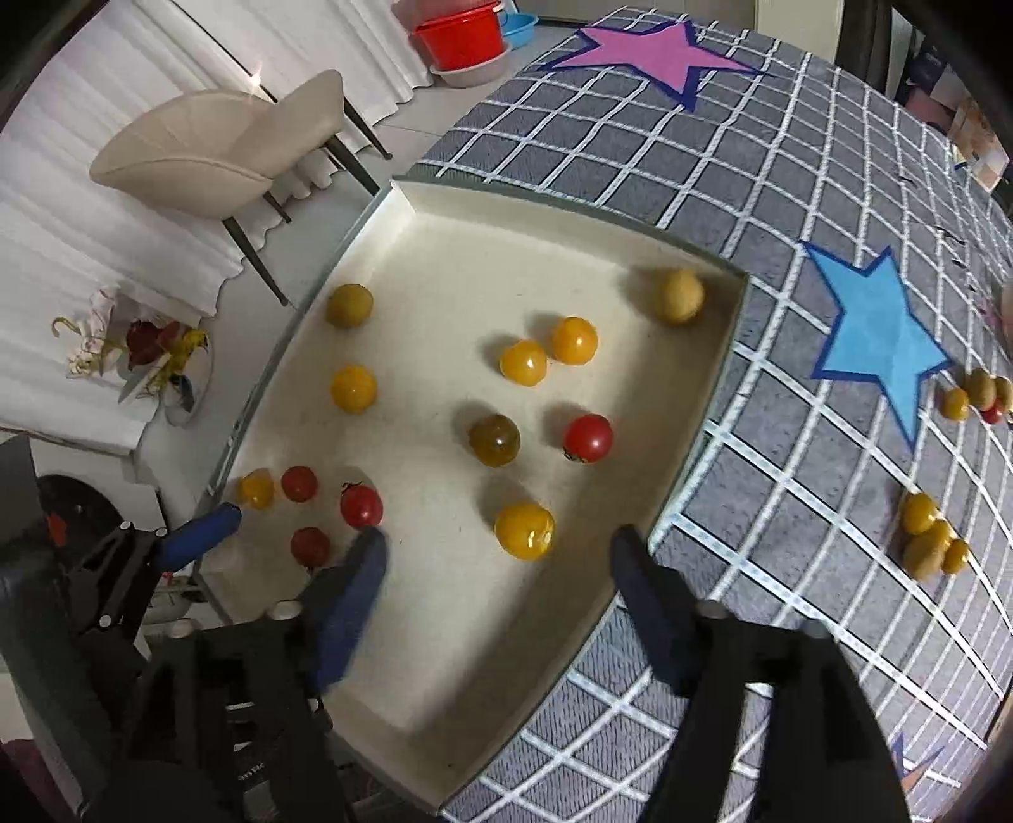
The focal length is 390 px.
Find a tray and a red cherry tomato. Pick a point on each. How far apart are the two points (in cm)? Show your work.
Tray: at (473, 632), depth ≈ 16.6 cm
Red cherry tomato: at (589, 435), depth ≈ 15.3 cm
Difference across the image ≈ 10.5 cm
Depth difference = 16.6 - 15.3 = 1.3 cm
Straight-line distance = √(difference across the image² + depth difference²) = √(10.5² + 1.3²) = 10.6 cm
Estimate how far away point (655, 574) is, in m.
0.087
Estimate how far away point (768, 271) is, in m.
0.159
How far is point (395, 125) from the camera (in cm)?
112.1
